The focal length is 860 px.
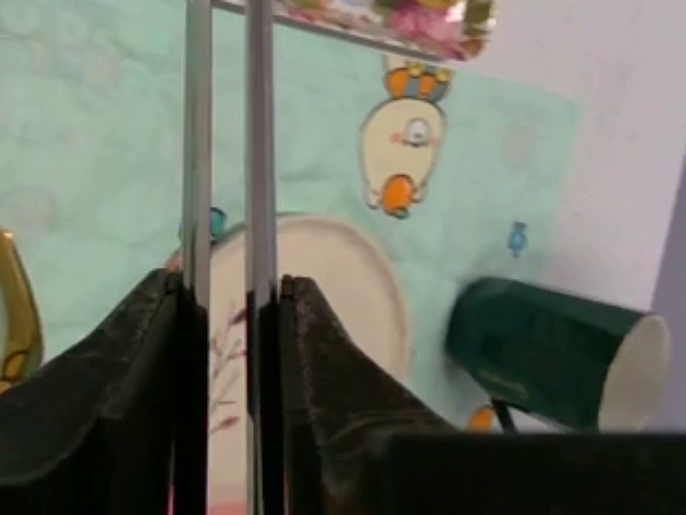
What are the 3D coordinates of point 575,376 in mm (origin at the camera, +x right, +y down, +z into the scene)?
(127, 65, 493)

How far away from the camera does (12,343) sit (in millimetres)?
317

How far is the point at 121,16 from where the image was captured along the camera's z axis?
1.039 feet

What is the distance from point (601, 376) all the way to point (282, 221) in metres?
0.202

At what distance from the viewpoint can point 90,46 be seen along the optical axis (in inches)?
12.22

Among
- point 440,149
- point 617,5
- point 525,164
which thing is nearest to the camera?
point 440,149

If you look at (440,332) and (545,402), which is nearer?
(545,402)

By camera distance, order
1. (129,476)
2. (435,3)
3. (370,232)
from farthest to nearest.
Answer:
(370,232) > (435,3) > (129,476)

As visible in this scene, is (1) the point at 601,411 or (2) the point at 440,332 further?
(2) the point at 440,332

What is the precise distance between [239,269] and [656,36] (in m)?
0.456

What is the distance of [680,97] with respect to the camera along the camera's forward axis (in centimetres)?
75.7

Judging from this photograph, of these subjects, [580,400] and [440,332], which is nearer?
[580,400]

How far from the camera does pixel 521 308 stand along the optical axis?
21.05 inches

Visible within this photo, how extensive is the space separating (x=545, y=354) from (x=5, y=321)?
12.32 inches

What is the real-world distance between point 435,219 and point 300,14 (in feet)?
0.585

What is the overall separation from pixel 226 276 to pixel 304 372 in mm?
294

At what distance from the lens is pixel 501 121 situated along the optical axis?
0.545 metres

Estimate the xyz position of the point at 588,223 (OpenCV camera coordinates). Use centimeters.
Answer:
(18.8, -2.7, 67.9)

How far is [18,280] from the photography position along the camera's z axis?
0.311 m

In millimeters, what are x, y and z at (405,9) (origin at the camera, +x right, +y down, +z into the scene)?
(32, -129, 444)

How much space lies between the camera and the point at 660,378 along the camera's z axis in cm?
53.6

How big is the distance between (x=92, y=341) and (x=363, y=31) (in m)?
0.329

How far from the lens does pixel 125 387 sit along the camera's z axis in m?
0.095
